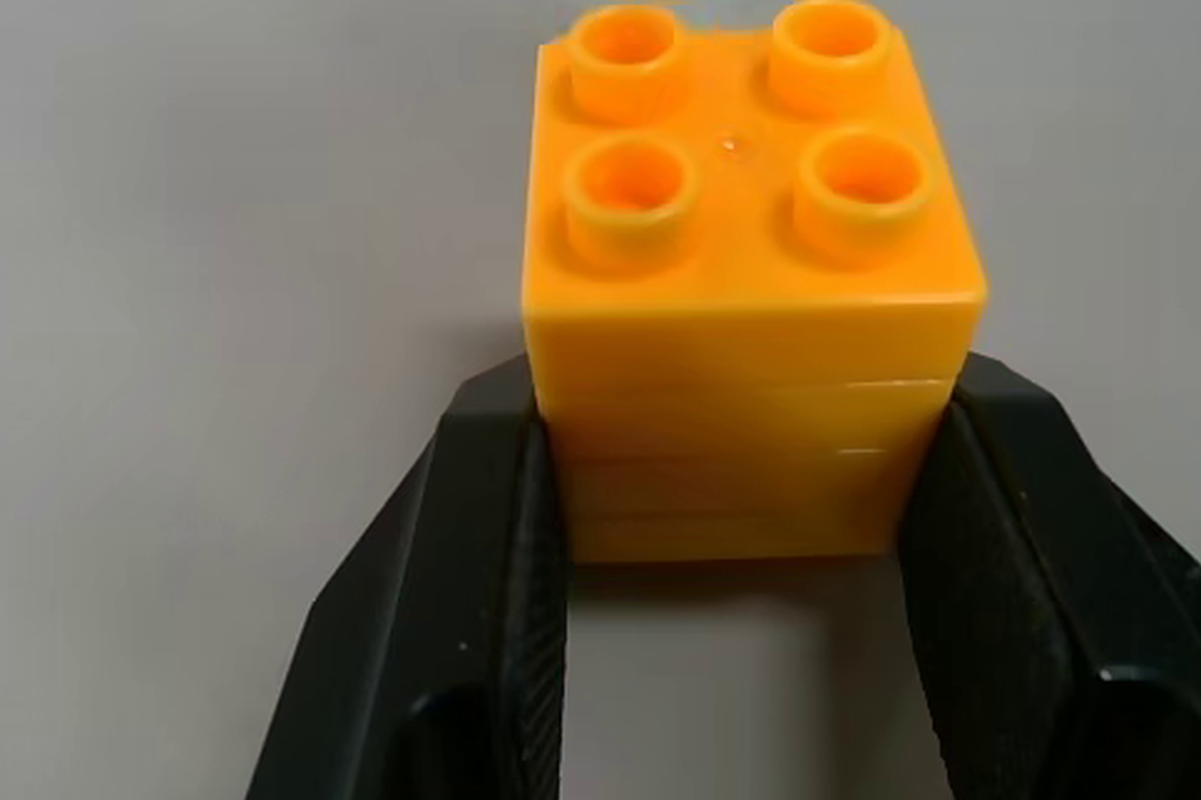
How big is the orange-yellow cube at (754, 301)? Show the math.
Actual span: about 4.8 cm
Edges: (743, 31), (765, 557)
Span in the image = sqrt((765 - 743)^2 + (557 - 31)^2) = 526 px
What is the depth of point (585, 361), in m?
0.075
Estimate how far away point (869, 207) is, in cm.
7.1
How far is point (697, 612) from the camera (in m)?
0.092
